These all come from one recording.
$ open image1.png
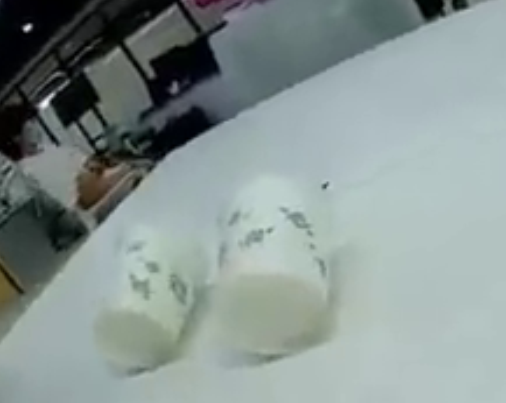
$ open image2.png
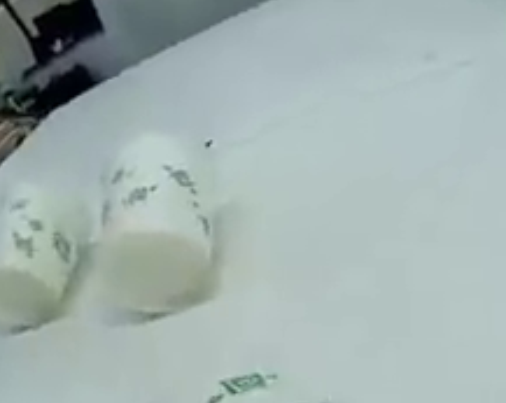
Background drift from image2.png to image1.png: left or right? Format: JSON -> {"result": "right"}
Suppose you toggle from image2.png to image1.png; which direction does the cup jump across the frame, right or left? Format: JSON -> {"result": "right"}
